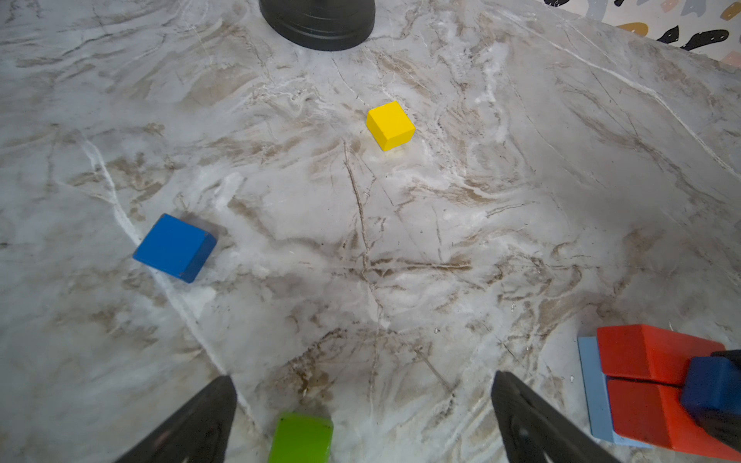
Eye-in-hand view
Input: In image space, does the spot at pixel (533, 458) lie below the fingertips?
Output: yes
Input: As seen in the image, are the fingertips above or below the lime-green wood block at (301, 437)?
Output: above
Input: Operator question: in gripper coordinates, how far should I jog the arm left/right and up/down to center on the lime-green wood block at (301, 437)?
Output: left 3.3 centimetres; down 5.7 centimetres
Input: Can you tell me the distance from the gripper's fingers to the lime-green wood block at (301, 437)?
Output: roughly 6.8 centimetres
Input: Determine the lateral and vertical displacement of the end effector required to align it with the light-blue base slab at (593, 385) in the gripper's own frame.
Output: right 15.9 centimetres; down 7.5 centimetres
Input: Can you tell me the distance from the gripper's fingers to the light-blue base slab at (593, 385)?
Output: roughly 18.4 centimetres
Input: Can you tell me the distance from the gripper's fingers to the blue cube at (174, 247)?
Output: roughly 13.6 centimetres
